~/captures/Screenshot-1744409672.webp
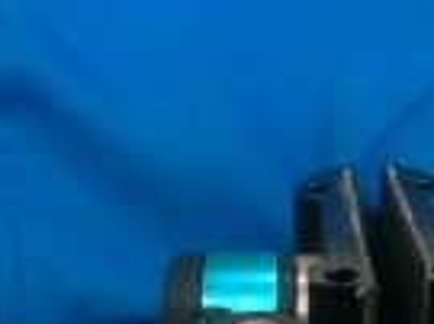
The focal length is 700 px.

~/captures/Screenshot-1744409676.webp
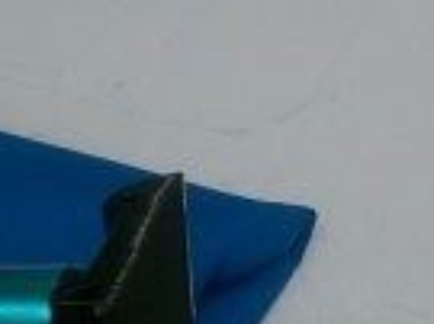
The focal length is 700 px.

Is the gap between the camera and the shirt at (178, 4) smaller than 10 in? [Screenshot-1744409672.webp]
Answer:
Yes
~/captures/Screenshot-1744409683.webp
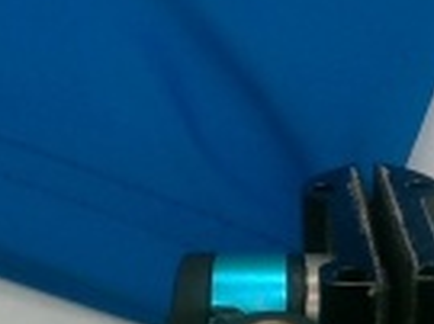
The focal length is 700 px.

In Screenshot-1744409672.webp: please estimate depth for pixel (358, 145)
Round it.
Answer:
6 in
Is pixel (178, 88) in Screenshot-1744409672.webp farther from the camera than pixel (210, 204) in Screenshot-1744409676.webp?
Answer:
No
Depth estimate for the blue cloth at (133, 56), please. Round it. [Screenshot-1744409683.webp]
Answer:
6 in
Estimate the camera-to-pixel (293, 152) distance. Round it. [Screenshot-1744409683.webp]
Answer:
5 in
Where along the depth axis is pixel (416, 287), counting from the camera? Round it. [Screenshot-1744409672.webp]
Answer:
3 in
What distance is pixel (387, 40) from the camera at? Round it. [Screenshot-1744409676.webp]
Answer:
12 in
